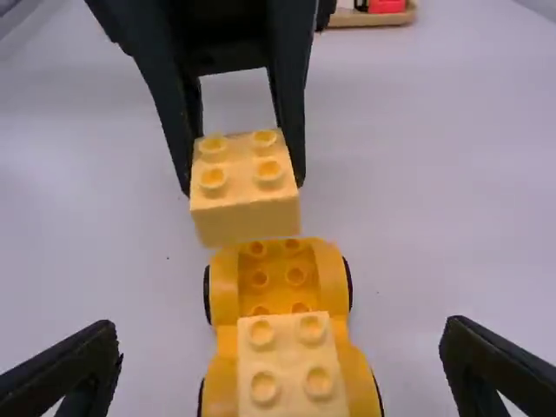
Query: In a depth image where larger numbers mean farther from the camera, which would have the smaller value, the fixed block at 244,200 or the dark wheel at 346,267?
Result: The fixed block.
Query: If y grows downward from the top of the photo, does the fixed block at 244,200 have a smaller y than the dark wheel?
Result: Yes.
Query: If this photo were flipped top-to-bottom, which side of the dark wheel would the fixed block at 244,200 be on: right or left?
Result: Left.
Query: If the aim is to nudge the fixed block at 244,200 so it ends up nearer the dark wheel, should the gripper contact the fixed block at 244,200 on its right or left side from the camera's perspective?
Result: Left.
